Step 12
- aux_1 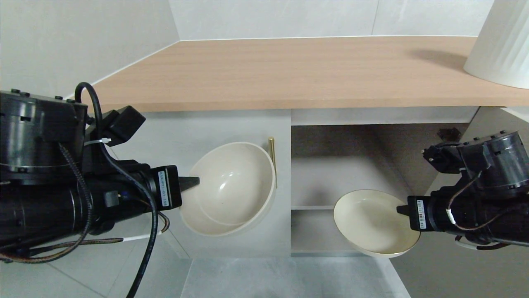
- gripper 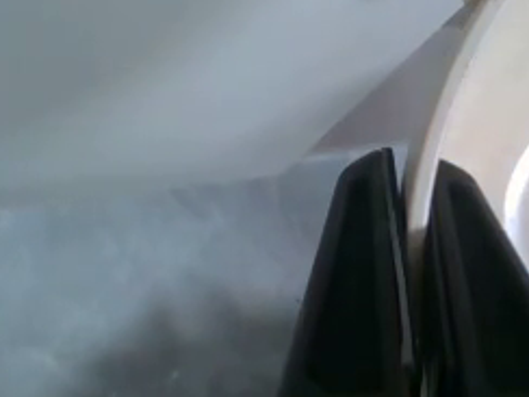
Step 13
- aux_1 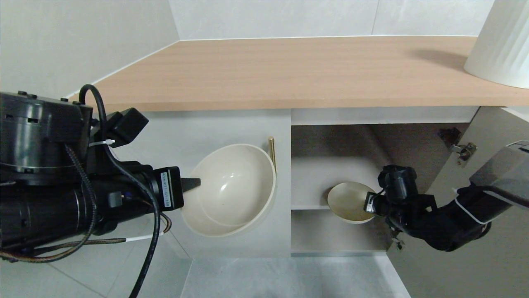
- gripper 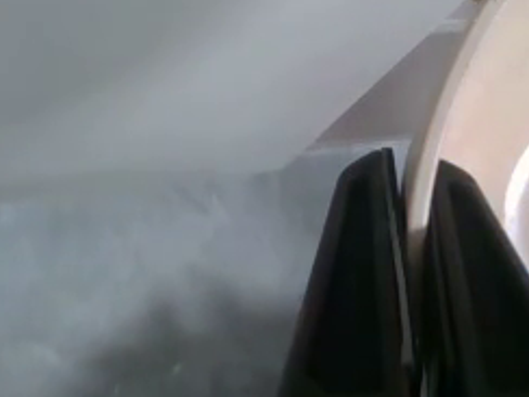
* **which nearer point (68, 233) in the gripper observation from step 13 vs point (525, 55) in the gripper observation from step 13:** Point (525, 55) in the gripper observation from step 13
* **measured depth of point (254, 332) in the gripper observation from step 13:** 78.4 centimeters
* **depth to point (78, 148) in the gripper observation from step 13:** 47.4 centimeters
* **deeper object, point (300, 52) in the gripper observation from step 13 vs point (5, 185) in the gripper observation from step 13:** Point (5, 185) in the gripper observation from step 13
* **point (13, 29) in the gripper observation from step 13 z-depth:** 27.3 centimeters
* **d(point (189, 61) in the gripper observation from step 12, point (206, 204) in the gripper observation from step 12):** 46.5 centimeters
